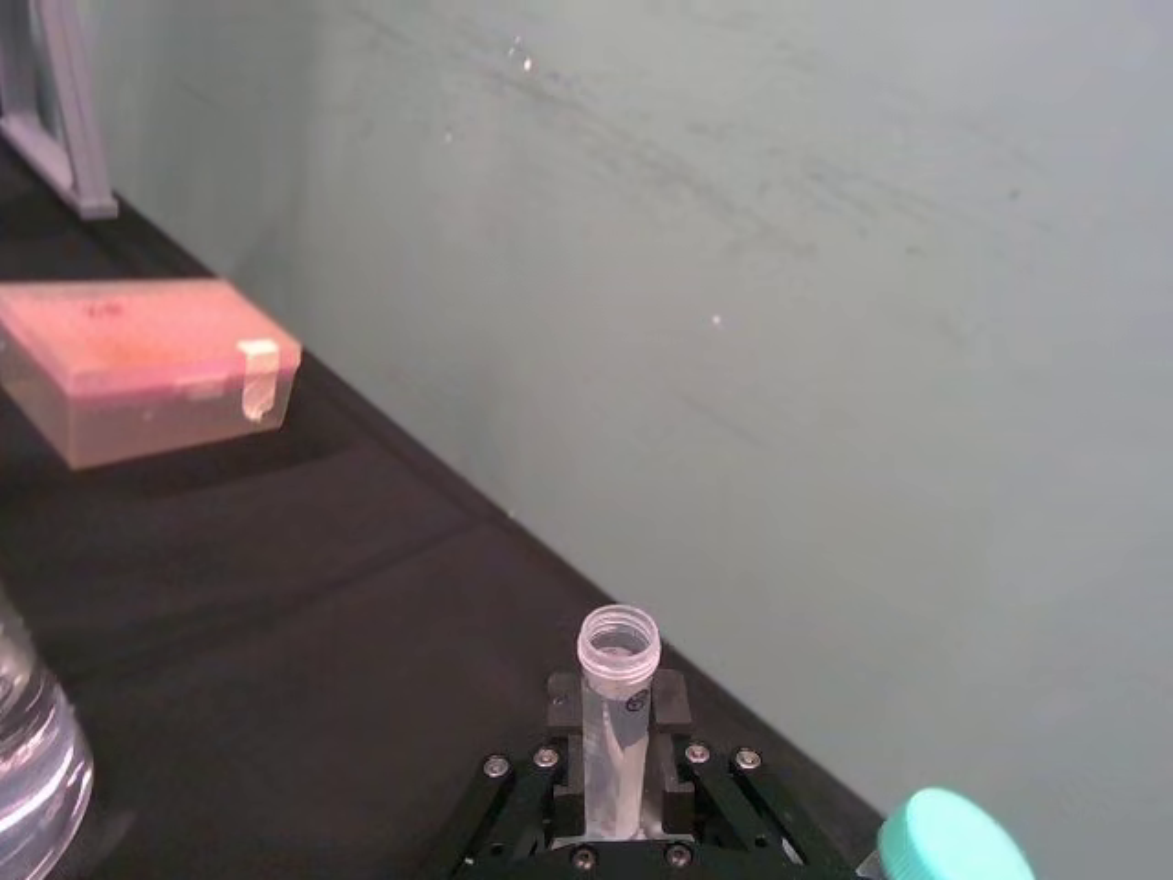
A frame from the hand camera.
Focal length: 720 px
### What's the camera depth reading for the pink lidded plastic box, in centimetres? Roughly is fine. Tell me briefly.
The pink lidded plastic box sits about 32 centimetres away.

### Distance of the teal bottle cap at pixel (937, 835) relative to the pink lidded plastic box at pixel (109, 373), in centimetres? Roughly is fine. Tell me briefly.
Just about 36 centimetres.

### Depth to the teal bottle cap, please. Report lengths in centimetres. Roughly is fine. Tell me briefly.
Depth: 17 centimetres.

